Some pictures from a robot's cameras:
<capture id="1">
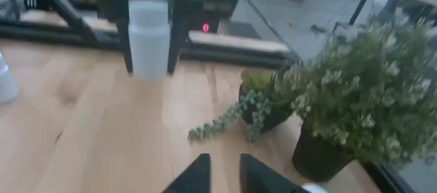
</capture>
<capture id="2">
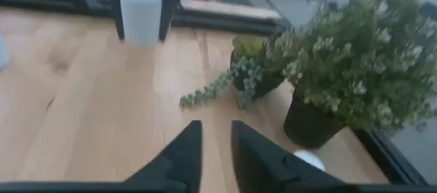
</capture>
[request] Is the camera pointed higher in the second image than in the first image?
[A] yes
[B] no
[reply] B
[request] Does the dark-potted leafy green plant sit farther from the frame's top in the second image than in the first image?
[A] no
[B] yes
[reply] A
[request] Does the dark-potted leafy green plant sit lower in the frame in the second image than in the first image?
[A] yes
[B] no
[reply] B
